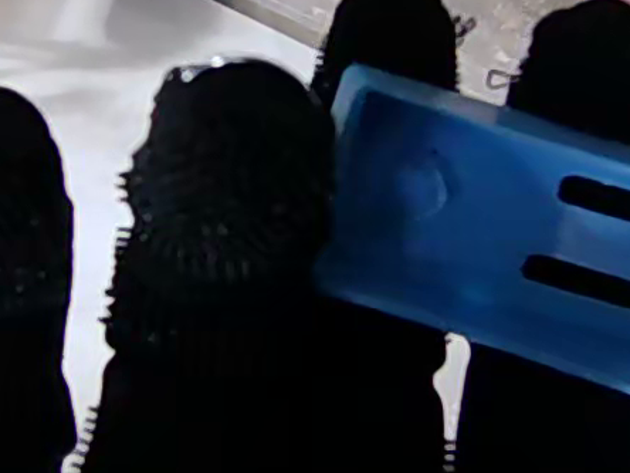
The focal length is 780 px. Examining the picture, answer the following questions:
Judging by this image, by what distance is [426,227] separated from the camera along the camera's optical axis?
9.8 centimetres

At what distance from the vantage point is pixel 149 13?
0.589m

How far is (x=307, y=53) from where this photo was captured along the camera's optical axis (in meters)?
0.632

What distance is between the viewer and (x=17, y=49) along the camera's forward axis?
1.860 ft

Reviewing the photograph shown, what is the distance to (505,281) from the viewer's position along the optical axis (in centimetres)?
9.7

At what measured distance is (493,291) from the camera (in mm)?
97

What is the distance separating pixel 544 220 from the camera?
0.313 feet

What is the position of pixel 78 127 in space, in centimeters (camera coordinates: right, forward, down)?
(-18.2, 59.6, -8.5)

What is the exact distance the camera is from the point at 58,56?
0.577m

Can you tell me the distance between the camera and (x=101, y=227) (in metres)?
0.623

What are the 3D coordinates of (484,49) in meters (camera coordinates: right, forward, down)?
(0.083, 0.373, -0.093)
